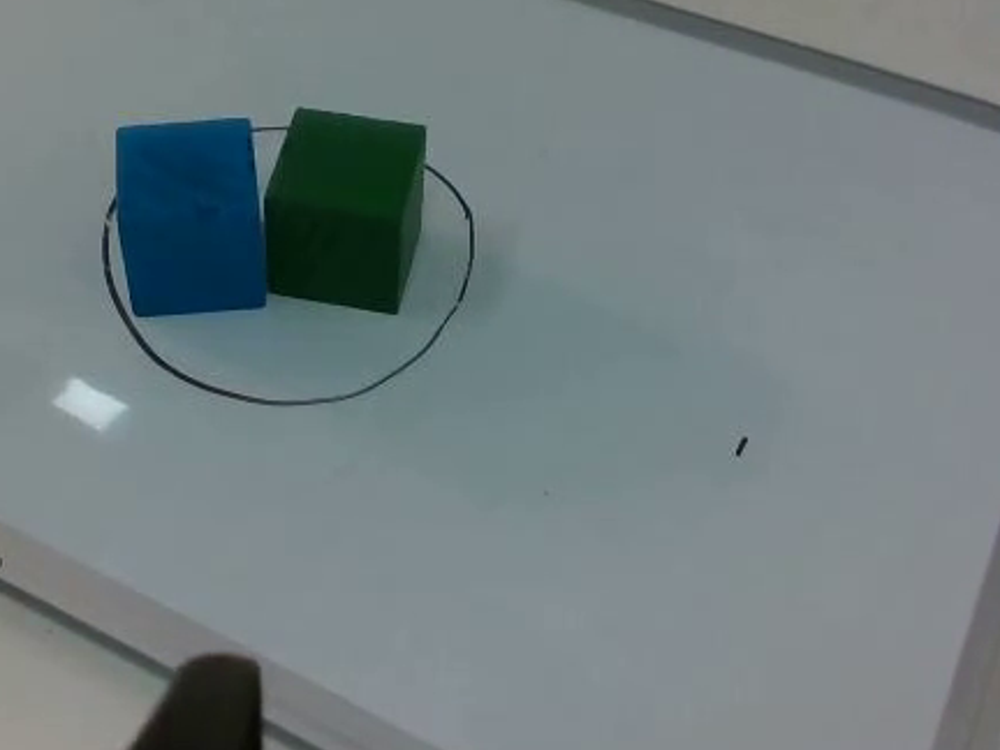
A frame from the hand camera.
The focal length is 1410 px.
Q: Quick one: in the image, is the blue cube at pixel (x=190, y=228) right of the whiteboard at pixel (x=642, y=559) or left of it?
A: Left.
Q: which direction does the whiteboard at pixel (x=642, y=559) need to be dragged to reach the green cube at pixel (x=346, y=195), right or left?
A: Left.
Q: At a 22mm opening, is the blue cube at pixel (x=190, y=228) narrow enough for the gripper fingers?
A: Nope.
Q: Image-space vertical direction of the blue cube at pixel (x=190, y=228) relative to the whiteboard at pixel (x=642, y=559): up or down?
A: Up.
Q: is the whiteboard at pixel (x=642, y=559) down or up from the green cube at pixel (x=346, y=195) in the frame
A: Down.
